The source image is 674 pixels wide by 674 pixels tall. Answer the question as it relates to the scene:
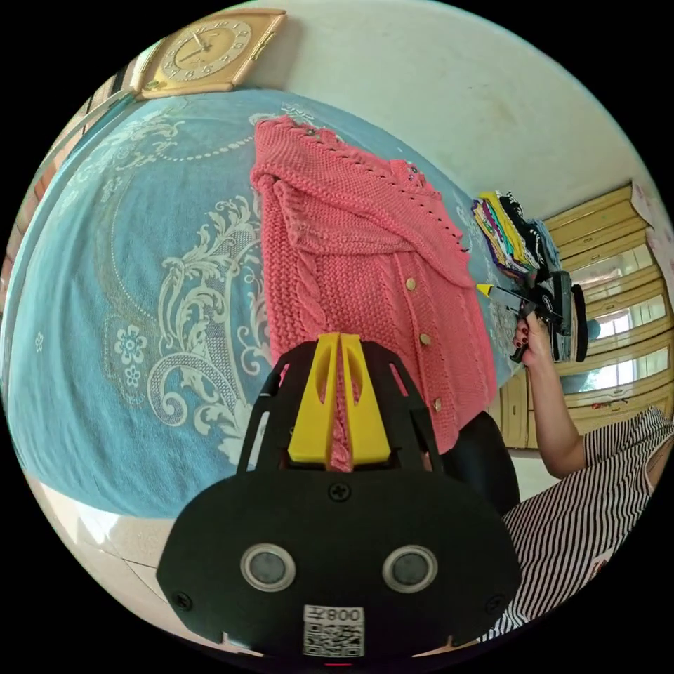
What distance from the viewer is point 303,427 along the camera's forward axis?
0.07m

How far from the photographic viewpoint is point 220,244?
0.20 meters

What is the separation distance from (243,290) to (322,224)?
0.13 meters

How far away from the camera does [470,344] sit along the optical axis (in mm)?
399

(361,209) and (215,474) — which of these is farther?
(361,209)

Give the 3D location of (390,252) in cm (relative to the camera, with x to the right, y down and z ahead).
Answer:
(8.2, -15.0, 30.4)

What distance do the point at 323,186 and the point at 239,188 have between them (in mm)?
129

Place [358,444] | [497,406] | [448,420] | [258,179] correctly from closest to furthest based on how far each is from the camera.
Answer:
[358,444] → [258,179] → [448,420] → [497,406]

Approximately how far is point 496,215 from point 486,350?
31.05 inches

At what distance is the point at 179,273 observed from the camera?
0.566ft

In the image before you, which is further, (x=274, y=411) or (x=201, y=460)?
(x=201, y=460)

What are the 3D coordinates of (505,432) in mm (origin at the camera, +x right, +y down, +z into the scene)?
(1589, 866, 1385)

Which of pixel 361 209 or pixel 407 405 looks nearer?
pixel 407 405

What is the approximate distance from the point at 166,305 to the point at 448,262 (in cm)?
50.2

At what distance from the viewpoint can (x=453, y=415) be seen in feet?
0.99

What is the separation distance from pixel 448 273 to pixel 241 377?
43.5cm

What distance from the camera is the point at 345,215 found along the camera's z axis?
10.50 inches

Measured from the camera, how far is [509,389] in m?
1.39

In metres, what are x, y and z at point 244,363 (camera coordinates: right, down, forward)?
(-0.103, 0.022, 0.195)

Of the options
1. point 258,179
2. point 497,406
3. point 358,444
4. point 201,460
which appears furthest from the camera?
point 497,406

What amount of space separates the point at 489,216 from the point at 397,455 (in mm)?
1165

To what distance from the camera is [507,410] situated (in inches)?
54.57

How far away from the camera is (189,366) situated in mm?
167
